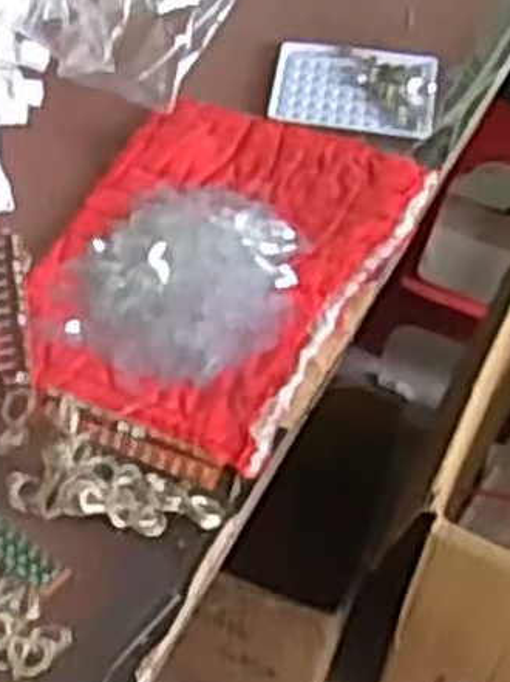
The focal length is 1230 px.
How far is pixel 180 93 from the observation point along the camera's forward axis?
100.8cm

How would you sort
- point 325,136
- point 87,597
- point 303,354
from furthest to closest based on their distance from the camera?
point 325,136, point 303,354, point 87,597

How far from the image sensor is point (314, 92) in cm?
101.3

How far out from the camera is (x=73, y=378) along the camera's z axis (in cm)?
83.6

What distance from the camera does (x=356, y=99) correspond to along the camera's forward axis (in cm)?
101.3

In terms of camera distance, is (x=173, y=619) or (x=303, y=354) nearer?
(x=173, y=619)

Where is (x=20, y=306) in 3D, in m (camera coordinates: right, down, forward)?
(-0.162, -0.023, 0.835)

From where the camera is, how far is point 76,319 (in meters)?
0.86

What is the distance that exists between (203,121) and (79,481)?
356 millimetres

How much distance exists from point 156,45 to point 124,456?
1.288 ft

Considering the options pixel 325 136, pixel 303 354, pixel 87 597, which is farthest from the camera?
pixel 325 136

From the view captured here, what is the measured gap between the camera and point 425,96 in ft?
3.34

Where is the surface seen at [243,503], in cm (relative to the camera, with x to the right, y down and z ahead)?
(-0.8, 10.4, 79.1)

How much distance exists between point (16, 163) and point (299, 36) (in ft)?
0.90

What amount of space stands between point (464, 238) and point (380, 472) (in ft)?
2.04

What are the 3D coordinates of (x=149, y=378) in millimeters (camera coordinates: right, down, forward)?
(-73, 25, 840)

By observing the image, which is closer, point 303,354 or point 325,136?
point 303,354

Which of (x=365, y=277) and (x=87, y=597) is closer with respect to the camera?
(x=87, y=597)

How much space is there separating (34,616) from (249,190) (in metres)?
0.38

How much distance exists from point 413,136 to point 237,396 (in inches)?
11.35

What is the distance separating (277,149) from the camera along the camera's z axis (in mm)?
973

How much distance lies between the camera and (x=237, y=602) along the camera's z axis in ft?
4.26

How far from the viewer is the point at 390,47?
105.6cm
